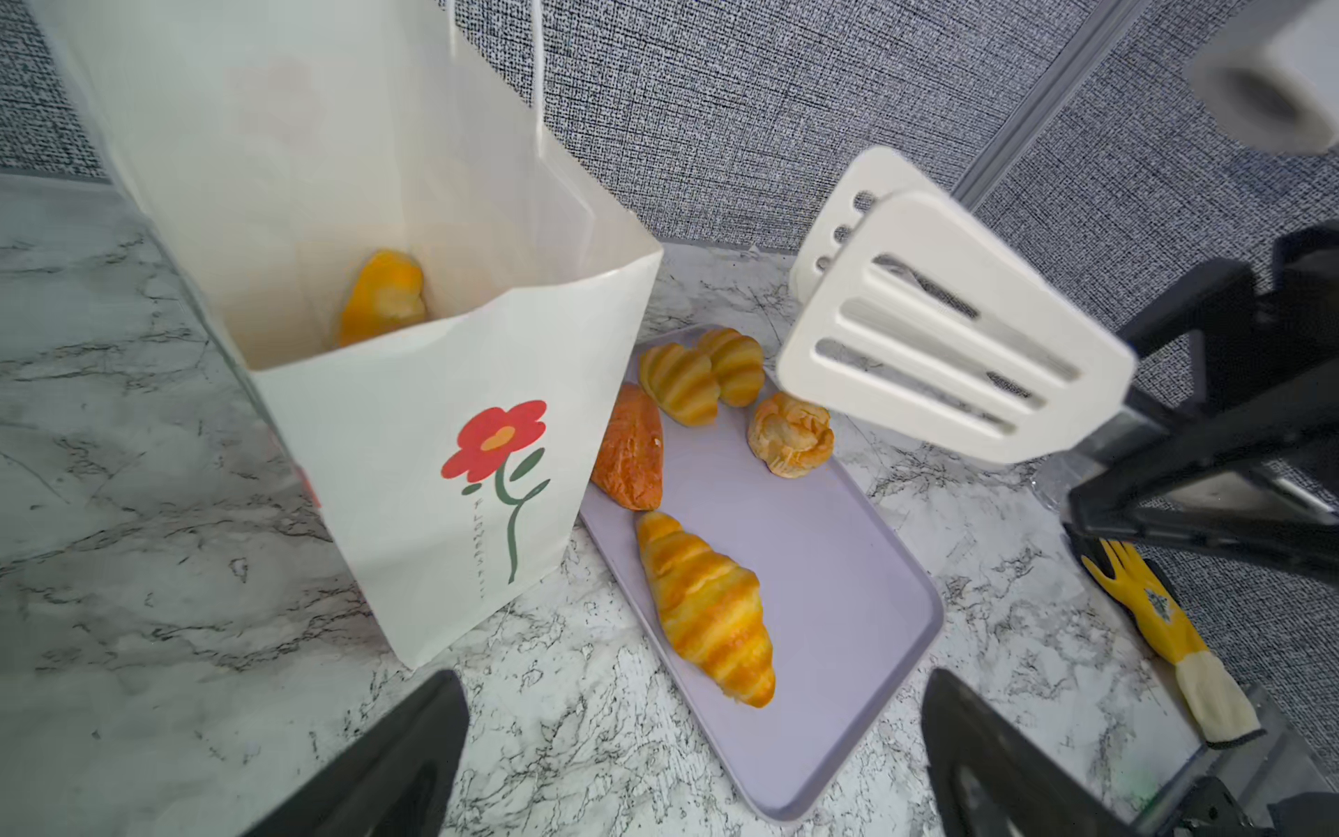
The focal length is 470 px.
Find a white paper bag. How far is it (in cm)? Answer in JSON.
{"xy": [304, 132], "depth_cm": 23.2}
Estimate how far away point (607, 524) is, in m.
0.382
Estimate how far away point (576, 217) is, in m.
0.162
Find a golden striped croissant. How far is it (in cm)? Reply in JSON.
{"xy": [708, 602], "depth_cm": 32.9}
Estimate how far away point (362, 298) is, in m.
0.294
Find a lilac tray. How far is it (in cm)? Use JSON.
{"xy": [853, 608], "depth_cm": 42.0}
